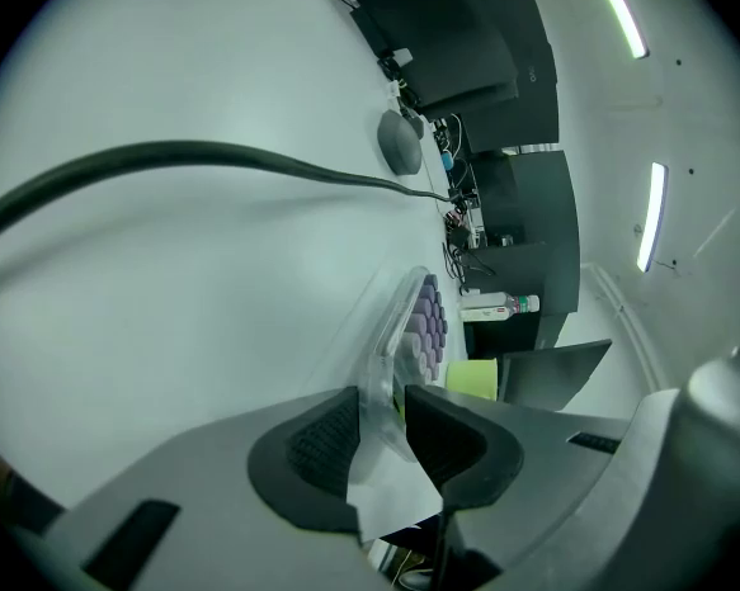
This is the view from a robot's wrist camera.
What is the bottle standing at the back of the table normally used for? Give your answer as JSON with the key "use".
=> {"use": "holding a liquid"}
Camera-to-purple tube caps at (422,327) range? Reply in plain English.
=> Maybe 13.2 centimetres.
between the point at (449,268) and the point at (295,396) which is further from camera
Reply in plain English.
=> The point at (449,268) is farther.
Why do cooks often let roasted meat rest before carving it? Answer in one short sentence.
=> Resting helps the meat keep more of its juices when it is cut.
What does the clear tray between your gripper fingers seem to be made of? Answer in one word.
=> Plastic
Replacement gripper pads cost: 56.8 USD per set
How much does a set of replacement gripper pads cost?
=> 56.8 USD per set
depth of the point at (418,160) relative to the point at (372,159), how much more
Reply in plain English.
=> Just about 3.0 centimetres.
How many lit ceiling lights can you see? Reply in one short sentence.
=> I can see two lit ceiling lights.
